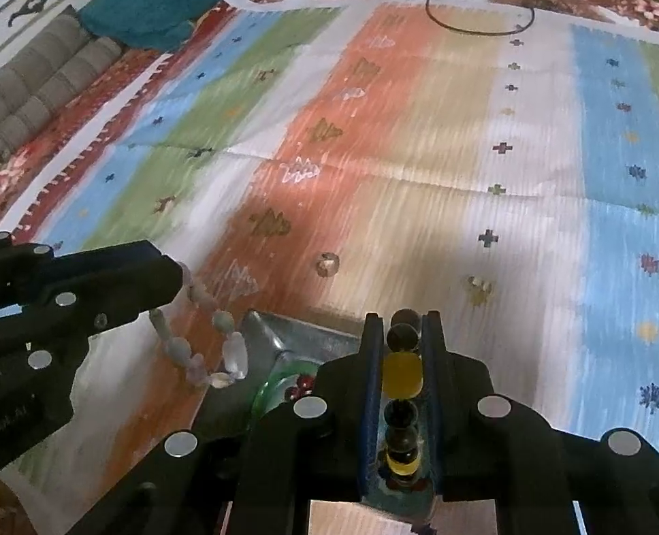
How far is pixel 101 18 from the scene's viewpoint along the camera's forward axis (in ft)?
2.305

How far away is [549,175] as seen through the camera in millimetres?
342

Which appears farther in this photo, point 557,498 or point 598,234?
point 598,234

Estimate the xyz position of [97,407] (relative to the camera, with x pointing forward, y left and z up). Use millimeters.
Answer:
(302, 201, -119)

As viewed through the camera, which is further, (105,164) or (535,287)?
(105,164)

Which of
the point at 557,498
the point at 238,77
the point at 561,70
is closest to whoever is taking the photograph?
the point at 557,498

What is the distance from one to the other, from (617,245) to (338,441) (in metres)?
0.317

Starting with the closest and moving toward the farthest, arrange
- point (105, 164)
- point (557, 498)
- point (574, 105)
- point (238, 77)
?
point (557, 498) → point (574, 105) → point (105, 164) → point (238, 77)

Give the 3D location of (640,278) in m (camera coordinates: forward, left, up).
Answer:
(0.266, -0.244, -0.015)

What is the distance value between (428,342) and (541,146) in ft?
1.141

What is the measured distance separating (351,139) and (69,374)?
0.382 metres

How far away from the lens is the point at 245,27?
2.180ft

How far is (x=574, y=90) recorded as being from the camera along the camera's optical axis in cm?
40.4

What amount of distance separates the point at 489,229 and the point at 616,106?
0.257 metres

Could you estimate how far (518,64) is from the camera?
0.450 meters

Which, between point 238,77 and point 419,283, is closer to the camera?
point 419,283

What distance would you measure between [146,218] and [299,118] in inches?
8.09

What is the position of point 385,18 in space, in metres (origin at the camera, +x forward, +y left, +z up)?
(0.572, -0.075, 0.391)

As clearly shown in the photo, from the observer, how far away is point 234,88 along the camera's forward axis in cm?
53.8

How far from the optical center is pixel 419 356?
113 mm

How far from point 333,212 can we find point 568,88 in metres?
0.323

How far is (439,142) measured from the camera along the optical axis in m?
0.398

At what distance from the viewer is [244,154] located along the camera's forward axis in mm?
441
